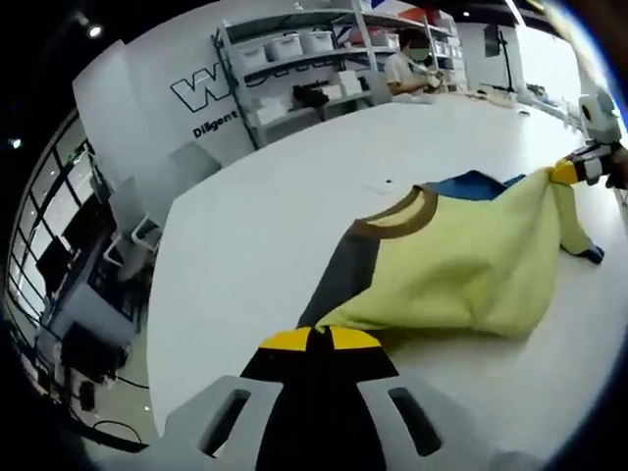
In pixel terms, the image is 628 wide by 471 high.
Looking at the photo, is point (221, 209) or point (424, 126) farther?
point (424, 126)

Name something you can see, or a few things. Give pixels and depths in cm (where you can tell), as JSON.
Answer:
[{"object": "garment", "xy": [462, 265]}, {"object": "tabletop", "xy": [255, 235], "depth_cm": 32.8}]

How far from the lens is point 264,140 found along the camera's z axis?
1.683 metres

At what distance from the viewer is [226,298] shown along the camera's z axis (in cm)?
24.5

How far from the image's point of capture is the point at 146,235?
46.54 inches

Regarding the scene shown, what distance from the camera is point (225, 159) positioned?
2.060 metres

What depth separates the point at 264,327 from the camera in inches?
7.98

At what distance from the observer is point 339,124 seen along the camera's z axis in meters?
0.735

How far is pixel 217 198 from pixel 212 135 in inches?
75.24

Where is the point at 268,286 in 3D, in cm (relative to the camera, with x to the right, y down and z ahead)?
(-6.1, 6.2, 24.4)

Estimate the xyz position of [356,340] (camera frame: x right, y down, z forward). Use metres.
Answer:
(0.018, 0.050, 0.091)

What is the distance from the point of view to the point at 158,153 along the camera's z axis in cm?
155.1

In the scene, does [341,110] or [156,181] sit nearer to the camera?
[156,181]

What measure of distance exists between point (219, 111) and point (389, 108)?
1.875 meters

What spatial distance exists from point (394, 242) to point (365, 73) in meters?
2.214

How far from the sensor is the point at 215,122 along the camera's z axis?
1.826 m

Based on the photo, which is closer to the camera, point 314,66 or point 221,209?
point 221,209

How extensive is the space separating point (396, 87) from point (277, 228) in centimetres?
150.9
